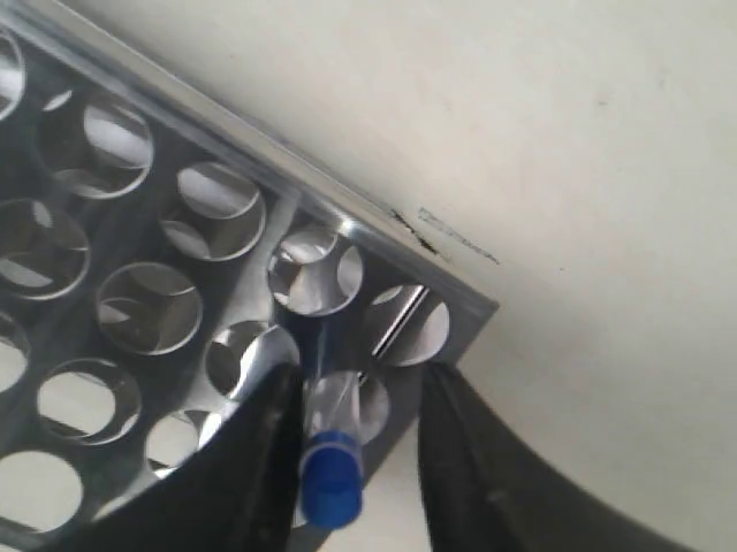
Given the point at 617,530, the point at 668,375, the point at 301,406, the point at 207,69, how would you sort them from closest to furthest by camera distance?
the point at 617,530 < the point at 301,406 < the point at 207,69 < the point at 668,375

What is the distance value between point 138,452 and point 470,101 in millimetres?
160

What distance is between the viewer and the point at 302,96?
203mm

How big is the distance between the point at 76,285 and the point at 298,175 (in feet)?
0.17

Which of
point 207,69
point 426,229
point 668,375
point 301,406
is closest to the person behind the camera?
point 301,406

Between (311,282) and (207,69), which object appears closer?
(311,282)

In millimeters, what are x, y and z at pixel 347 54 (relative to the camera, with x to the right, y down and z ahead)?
(-7, -70, 202)

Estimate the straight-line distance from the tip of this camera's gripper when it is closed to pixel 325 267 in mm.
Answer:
31

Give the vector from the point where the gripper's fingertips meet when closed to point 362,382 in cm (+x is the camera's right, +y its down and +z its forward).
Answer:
(-0.1, 0.0, 1.7)

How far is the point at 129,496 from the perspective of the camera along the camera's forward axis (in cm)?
13.6

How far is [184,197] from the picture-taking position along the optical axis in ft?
0.39

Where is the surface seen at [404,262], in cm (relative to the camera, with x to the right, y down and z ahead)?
(0.9, 0.2, 13.0)

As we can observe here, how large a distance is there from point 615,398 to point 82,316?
23.2 cm

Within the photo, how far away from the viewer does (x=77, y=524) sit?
13.5 centimetres

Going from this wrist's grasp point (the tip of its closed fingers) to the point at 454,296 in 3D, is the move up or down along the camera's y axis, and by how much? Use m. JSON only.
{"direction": "up", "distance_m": 0.021}

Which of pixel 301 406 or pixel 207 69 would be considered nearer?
pixel 301 406

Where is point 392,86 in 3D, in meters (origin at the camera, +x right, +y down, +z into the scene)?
(0.009, -0.060, 0.207)

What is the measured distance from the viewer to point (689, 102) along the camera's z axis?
0.23 m

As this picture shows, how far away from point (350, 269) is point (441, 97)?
108 millimetres

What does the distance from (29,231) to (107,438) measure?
5.0 cm

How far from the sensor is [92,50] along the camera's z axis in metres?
0.11

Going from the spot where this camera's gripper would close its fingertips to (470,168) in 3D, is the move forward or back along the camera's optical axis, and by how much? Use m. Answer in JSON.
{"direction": "forward", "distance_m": 0.101}

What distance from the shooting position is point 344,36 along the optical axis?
0.20 meters

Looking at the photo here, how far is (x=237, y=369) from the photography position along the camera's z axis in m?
0.13

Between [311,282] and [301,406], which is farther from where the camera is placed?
[311,282]

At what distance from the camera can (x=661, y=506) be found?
0.946 ft

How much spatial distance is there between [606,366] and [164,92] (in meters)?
0.22
